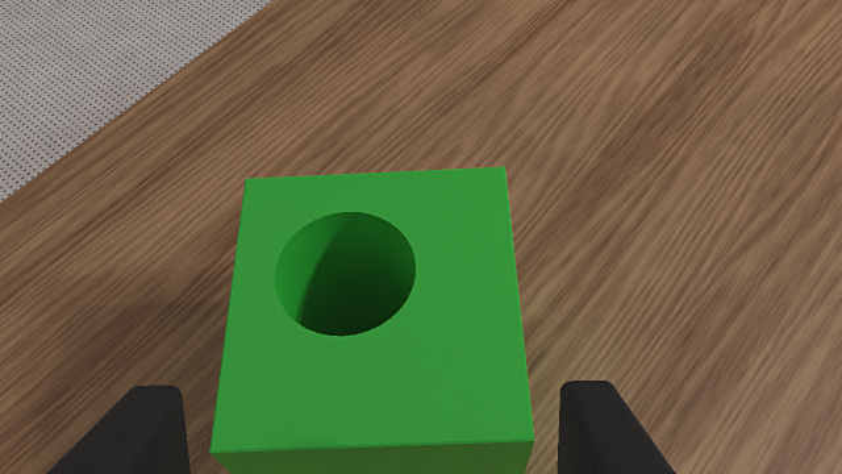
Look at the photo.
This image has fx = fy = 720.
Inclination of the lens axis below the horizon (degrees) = 58
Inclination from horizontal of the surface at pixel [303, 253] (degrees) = 90
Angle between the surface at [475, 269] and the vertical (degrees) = 90
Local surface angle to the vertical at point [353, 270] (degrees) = 0
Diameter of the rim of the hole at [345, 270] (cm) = 3.7
